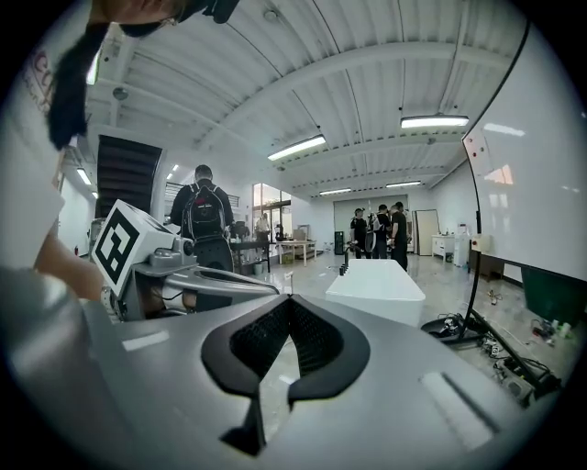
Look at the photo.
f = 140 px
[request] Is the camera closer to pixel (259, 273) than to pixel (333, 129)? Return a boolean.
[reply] false
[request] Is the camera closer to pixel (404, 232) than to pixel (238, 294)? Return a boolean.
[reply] false
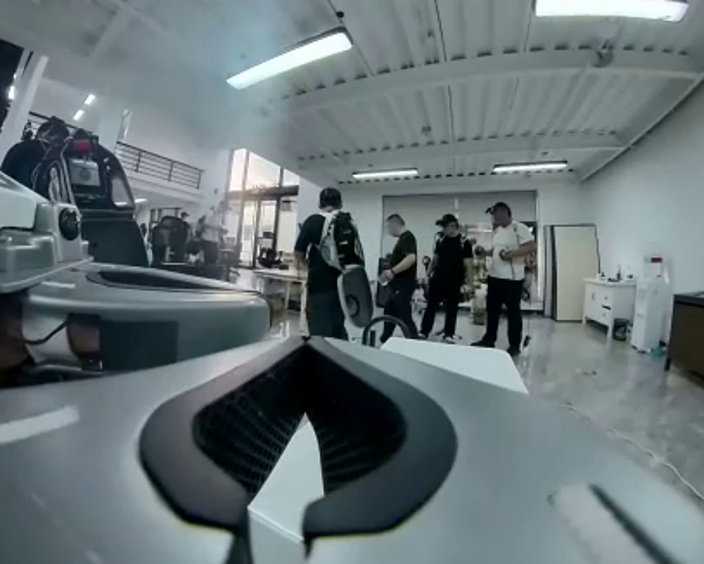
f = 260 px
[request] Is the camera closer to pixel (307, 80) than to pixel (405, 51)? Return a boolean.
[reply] false
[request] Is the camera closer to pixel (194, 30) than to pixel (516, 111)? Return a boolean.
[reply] true
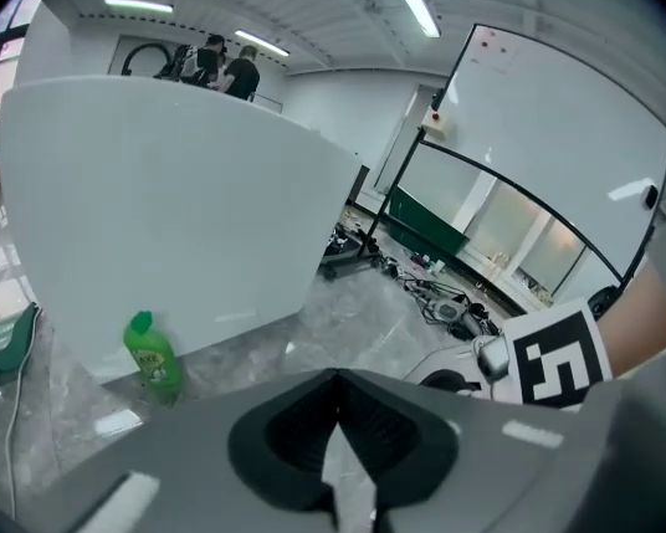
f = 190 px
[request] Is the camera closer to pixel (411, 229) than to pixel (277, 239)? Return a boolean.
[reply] false
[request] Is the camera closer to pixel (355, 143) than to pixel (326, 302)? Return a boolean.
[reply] false
